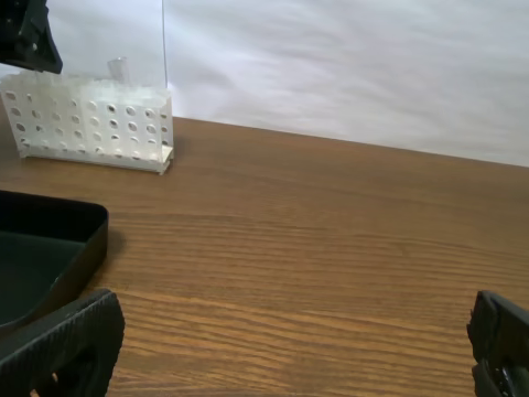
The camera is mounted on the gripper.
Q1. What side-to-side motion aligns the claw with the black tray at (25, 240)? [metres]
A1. Left: 0.259 m

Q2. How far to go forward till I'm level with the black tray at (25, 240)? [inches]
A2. Roughly 6.6 in

